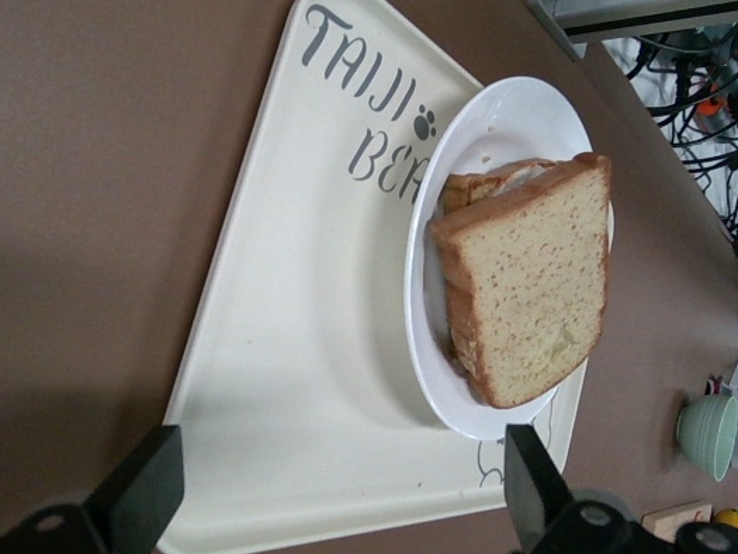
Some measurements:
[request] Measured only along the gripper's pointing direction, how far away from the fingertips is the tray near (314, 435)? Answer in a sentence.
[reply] The approach depth from the fingertips to the tray near (314, 435) is about 10 centimetres.
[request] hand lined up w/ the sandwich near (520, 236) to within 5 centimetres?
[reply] No
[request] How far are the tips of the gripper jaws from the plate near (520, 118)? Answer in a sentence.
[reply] From the fingertips, the distance to the plate near (520, 118) comes to 24 centimetres.
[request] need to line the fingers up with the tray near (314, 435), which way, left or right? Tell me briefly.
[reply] Measured against the claw, the tray near (314, 435) lies left.
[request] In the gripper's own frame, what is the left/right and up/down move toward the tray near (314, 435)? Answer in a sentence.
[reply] Move the gripper 2 centimetres to the left and 5 centimetres down.
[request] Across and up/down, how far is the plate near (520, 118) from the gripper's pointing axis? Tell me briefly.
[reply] Go 10 centimetres to the right and 12 centimetres up.
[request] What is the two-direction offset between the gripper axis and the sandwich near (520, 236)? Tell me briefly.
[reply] It's 9 centimetres to the right and 5 centimetres up.
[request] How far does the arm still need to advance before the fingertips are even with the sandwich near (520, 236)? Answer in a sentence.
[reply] The remaining forward travel before the fingers are even with the sandwich near (520, 236) is 13 centimetres.
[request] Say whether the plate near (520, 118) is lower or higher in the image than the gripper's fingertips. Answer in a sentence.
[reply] The plate near (520, 118) is higher in the image.
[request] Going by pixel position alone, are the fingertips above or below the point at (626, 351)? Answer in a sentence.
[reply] In the image, the fingertips are below the point at (626, 351).
